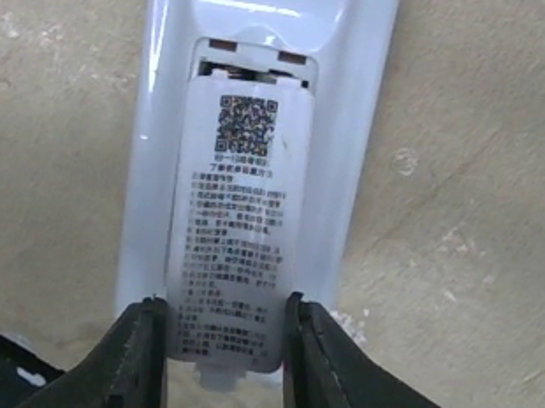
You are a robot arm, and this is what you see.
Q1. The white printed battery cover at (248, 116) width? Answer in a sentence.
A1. That'd be about 23 mm.

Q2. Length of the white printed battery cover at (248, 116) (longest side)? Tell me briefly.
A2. Roughly 54 mm at its longest.

